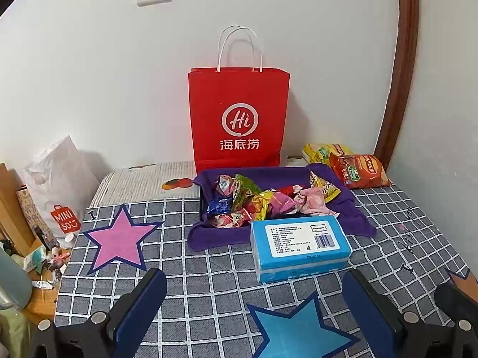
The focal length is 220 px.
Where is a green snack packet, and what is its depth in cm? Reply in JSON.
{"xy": [245, 188], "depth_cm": 41.8}
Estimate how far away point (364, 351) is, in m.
0.24
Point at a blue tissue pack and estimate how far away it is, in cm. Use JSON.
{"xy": [299, 247], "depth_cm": 33.3}
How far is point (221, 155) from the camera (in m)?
0.54
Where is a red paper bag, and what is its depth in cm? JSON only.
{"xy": [237, 105], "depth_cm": 45.6}
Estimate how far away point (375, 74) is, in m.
0.58
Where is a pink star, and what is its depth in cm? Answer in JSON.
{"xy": [118, 240], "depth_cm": 38.2}
